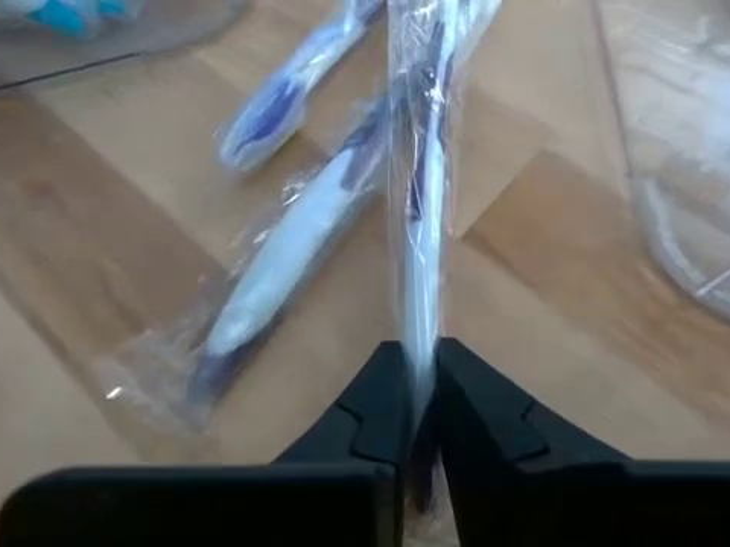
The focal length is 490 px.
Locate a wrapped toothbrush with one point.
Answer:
(417, 181)

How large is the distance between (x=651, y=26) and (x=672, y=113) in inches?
1.21

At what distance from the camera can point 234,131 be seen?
0.439ft

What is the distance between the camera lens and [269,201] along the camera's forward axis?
12.6 cm

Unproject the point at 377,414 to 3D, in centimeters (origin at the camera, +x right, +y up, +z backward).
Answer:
(0.2, -2.0, -7.0)

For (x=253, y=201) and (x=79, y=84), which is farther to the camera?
(x=79, y=84)

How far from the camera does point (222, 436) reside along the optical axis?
104 mm

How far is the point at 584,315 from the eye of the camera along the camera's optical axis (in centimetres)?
10.4

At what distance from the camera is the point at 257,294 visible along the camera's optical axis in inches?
4.45

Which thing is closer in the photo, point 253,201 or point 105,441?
point 105,441

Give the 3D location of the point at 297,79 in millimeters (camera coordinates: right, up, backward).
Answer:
(-19, 54, -136)

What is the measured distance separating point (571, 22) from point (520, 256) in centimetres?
7.6

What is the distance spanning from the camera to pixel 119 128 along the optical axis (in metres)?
0.142

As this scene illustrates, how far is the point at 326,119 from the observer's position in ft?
0.442

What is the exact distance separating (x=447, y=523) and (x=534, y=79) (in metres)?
0.111

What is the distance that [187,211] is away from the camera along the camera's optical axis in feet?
0.419

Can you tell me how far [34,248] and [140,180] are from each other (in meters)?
0.032

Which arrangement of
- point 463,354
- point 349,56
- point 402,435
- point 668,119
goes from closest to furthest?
point 402,435 → point 463,354 → point 668,119 → point 349,56
